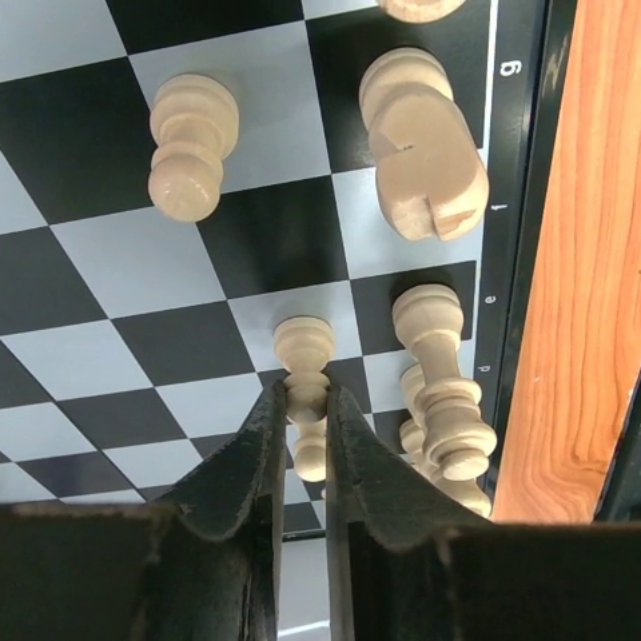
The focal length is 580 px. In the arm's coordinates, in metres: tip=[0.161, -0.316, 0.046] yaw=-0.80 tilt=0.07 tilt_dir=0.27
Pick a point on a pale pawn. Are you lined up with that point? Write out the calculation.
Pale pawn: at (303, 345)
Going straight down, the gripper lands at: (306, 340)
Error right in the picture ≈ -0.001 m
Error up in the picture ≈ 0.009 m
Picture right, in the arm's axes = (cos(yaw), sin(yaw)) = (cos(-0.80), sin(-0.80)) = (0.697, -0.717)
Picture up, in the arm's axes = (-sin(yaw), cos(yaw)) = (0.717, 0.697)
Move = error right · picture right + error up · picture up = -0.001 · (0.697, -0.717) + 0.009 · (0.717, 0.697) = (0.006, 0.007) m
New position = tip + move = (0.161, -0.316) + (0.006, 0.007) = (0.167, -0.309) m
Length of the move = √(0.006² + 0.007²) = 0.009 m
Lined up (within 0.02 m)? 0.009 < 0.02, so yes
